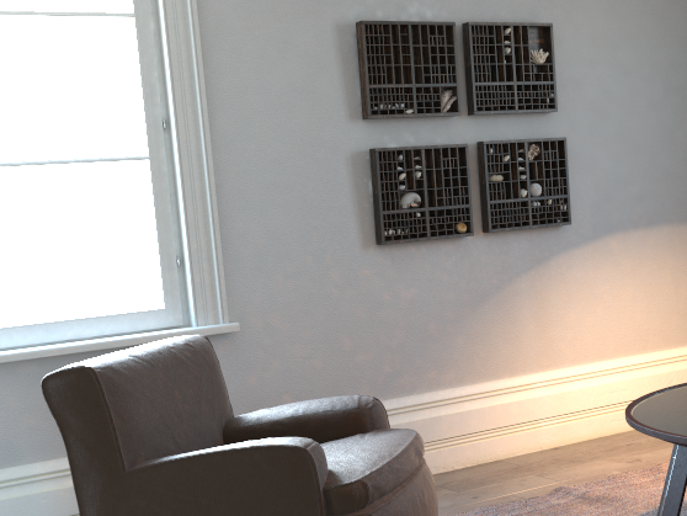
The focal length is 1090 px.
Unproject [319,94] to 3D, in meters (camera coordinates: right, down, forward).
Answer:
(-0.10, -0.69, 4.64)

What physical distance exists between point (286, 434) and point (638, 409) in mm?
1121

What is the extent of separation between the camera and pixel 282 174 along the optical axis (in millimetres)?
4558

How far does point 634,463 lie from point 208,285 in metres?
1.93

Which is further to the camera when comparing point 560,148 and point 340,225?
point 560,148

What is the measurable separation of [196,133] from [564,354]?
80.2 inches

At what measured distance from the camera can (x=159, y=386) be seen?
3.24 metres

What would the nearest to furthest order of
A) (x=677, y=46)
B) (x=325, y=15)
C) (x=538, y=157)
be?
(x=325, y=15), (x=538, y=157), (x=677, y=46)

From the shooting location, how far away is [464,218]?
4865mm

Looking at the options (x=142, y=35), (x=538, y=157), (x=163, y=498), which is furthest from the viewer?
(x=538, y=157)

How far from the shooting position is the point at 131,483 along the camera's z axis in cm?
298

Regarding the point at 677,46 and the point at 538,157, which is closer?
the point at 538,157

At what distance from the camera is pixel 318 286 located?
461 centimetres

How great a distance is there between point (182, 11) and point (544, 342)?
2.21m

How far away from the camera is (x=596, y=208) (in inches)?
207

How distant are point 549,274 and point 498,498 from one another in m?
1.30

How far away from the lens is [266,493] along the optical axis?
9.41 feet

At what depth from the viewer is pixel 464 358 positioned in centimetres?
491

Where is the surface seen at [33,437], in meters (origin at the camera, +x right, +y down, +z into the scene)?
(-1.13, 0.66, 4.11)

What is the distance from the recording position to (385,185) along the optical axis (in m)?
4.71

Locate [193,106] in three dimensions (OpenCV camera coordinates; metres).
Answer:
(-0.59, -0.60, 4.39)

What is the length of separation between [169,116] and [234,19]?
1.59ft

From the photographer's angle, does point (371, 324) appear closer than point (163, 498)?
No
